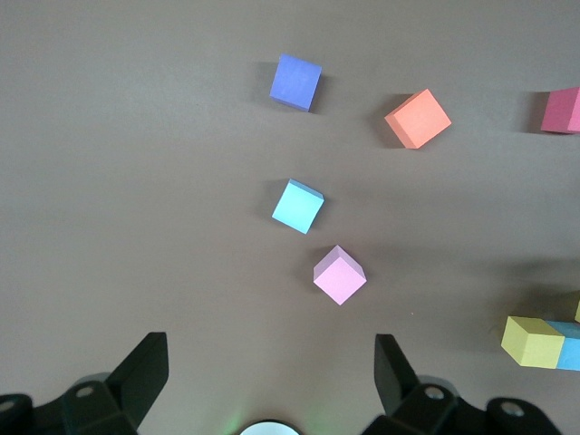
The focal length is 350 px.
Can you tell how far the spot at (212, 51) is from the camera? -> 0.546 meters.
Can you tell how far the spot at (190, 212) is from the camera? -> 0.607 meters.
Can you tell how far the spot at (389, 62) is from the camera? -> 0.544 meters.
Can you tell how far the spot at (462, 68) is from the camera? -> 0.544 meters.
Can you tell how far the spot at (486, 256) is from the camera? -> 0.614 meters.
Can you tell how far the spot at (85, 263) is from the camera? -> 0.633 meters.
